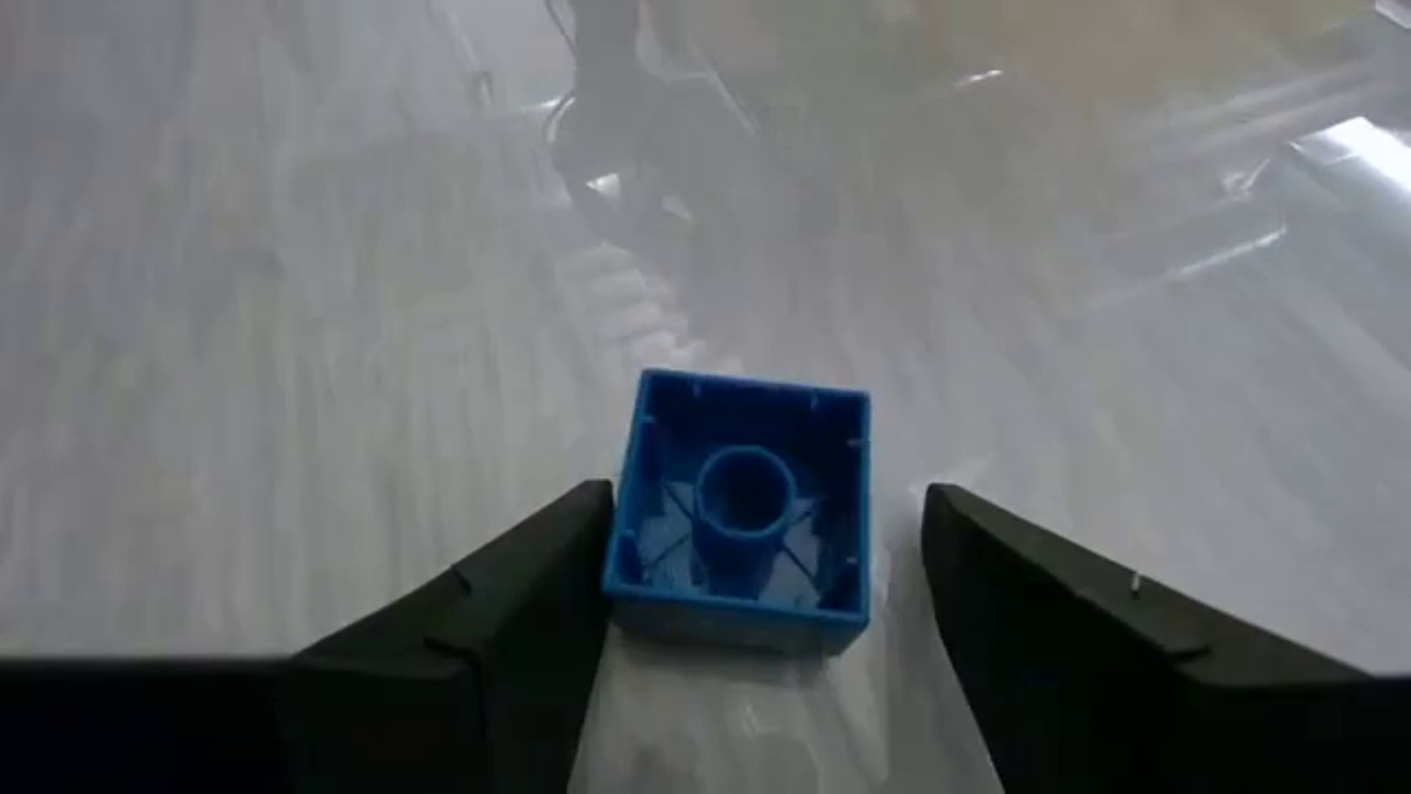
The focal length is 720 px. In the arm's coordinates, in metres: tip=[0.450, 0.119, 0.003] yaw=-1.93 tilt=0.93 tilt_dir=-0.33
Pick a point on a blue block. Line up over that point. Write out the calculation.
Blue block: pixel (737, 548)
Spot straight below the gripper: (772, 519)
Error right in the image ≈ -0.005 m
Error up in the image ≈ -0.009 m
Image right, in the arm's axes = (cos(yaw), sin(yaw)) = (cos(-1.93), sin(-1.93)) = (-0.352, -0.936)
Image up, in the arm's axes = (-sin(yaw), cos(yaw)) = (0.936, -0.352)
Move = error right * image right + error up * image up = -0.005 * (-0.352, -0.936) + (-0.009) * (0.936, -0.352) = (-0.007, 0.008) m
Goal = tip + move = (0.450, 0.119) + (-0.007, 0.008) = (0.443, 0.127) m
Distance to move = sqrt((-0.007)^2 + 0.008^2) = 0.011 m
Lined up before the move (within 0.02 m)? 0.011 < 0.02, so yes
